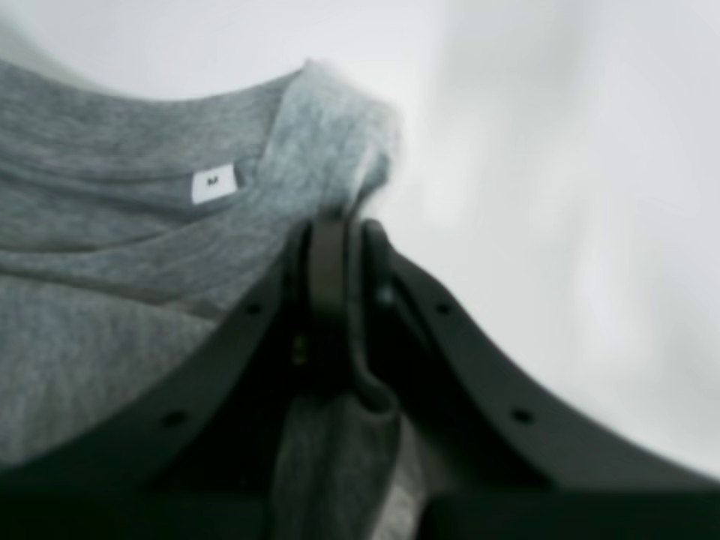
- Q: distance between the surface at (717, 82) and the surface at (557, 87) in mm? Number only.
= 59
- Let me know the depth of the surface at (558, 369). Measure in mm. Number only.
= 144
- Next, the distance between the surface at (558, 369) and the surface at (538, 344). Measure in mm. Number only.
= 11
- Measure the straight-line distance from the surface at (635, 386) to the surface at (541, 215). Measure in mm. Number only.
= 67
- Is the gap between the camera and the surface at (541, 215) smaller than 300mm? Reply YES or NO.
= YES
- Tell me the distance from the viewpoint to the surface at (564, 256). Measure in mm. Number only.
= 151
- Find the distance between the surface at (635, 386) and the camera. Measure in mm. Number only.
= 142
